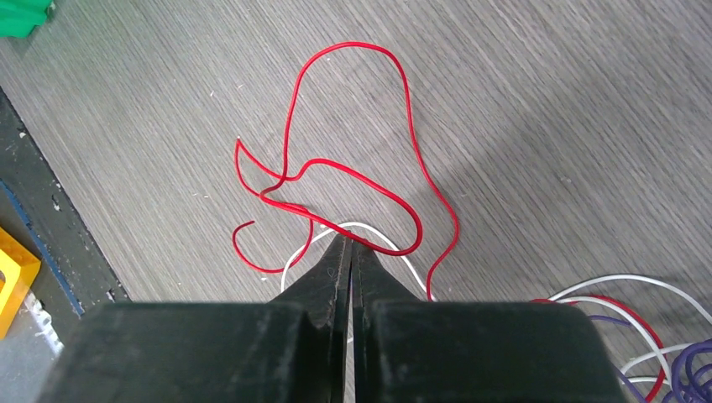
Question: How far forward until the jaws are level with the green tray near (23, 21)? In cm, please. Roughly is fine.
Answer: About 20 centimetres

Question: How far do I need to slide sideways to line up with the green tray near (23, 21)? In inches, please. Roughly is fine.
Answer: 10 inches to the left

